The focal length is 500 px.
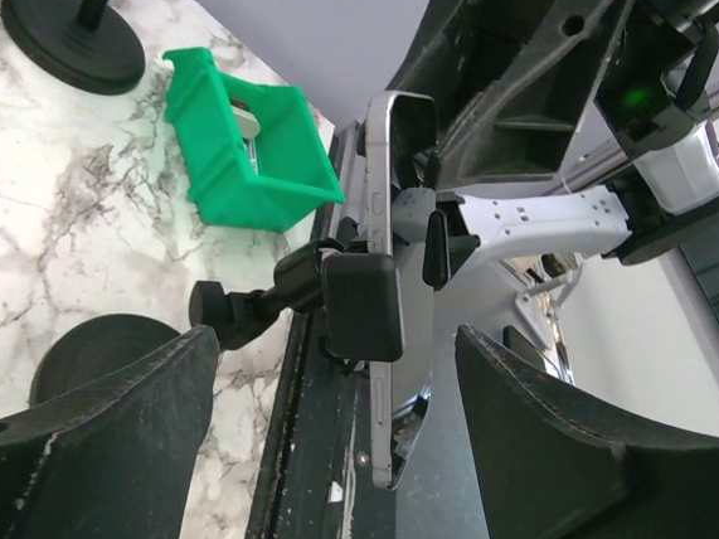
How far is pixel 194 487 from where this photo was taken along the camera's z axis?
0.323 m

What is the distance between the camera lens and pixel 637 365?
2.284 meters

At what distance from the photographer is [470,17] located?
0.214 metres

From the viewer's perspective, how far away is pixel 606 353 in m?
2.404

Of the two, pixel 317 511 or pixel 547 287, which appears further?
pixel 547 287

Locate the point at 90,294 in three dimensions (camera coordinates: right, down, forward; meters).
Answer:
(-0.184, 0.017, 0.333)

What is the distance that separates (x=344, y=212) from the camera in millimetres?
604

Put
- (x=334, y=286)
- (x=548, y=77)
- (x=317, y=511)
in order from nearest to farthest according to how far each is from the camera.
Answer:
(x=334, y=286) < (x=548, y=77) < (x=317, y=511)

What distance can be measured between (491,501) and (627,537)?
0.178 ft

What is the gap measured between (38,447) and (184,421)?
0.056 metres

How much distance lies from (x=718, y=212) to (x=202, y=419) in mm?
526

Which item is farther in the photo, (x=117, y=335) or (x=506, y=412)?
(x=117, y=335)

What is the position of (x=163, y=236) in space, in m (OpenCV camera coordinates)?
(-0.160, -0.027, 0.401)

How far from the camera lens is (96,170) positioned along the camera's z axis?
0.383 metres

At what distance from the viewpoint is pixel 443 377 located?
60.0cm

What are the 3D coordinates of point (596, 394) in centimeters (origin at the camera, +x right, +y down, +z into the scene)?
(113.6, 60.1, 235.0)

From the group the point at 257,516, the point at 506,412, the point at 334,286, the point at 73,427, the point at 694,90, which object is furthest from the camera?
the point at 257,516

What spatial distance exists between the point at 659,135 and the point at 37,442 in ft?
1.184

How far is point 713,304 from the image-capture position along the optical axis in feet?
7.282

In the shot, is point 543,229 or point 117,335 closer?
point 117,335

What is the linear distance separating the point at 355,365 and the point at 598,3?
37.9 cm

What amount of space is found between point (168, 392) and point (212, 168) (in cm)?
33.2

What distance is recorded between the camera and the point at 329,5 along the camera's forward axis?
621 millimetres
